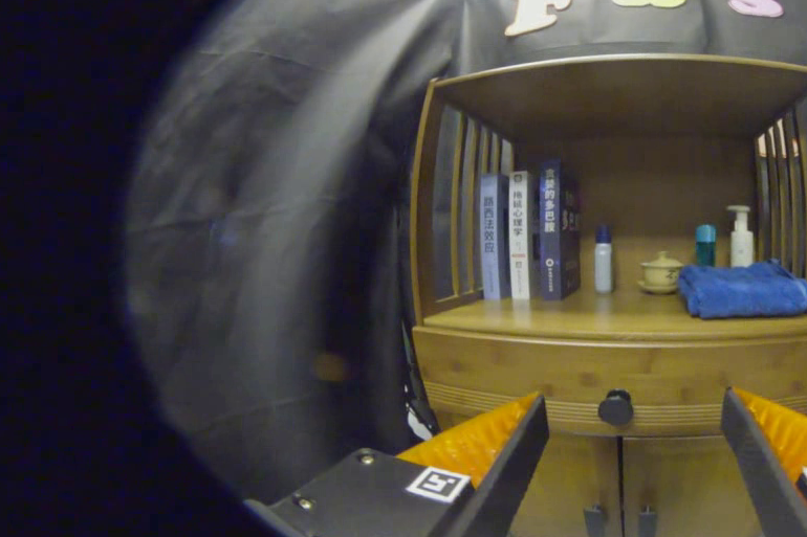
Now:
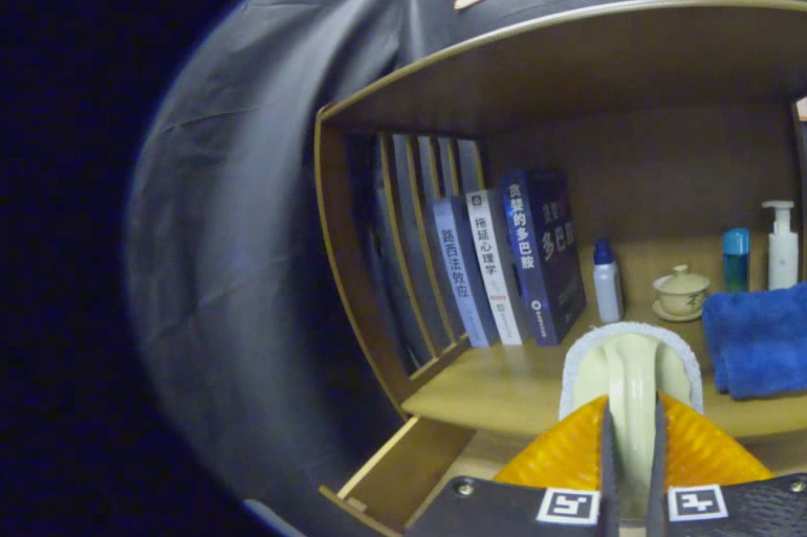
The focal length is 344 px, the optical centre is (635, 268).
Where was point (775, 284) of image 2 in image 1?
[735, 264]
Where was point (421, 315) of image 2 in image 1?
[457, 254]
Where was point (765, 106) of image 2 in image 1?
[736, 140]
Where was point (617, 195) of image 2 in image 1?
[617, 197]
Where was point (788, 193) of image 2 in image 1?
[747, 202]
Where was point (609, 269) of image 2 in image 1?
[607, 248]
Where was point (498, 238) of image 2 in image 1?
[529, 208]
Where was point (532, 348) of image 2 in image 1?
[538, 301]
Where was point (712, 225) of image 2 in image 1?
[686, 226]
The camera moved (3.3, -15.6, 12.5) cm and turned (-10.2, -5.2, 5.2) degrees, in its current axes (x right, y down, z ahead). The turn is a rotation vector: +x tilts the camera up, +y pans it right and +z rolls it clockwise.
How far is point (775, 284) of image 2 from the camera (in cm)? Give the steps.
Same point in image 1: (735, 264)
Lens distortion: too large to triangulate
Depth ≈ 47.2 cm
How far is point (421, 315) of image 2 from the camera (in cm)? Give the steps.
Same point in image 1: (457, 254)
Lens distortion: too large to triangulate
Depth ≈ 37.0 cm
